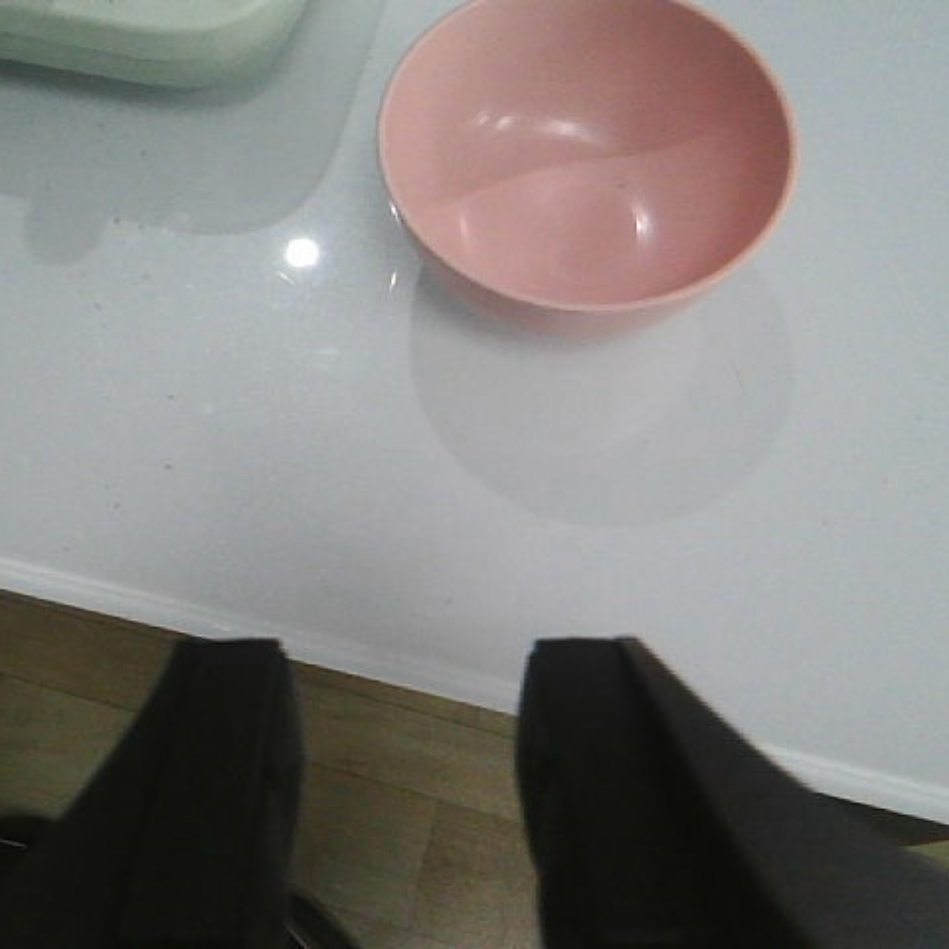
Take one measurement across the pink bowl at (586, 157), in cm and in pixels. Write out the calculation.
Physical size ~ 13.3 cm
Opposite edges: (382, 162), (795, 162)
Size in pixels = 795 - 382 = 413 px
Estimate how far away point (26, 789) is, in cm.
102.1
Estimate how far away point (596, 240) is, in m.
0.35
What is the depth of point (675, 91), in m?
0.35
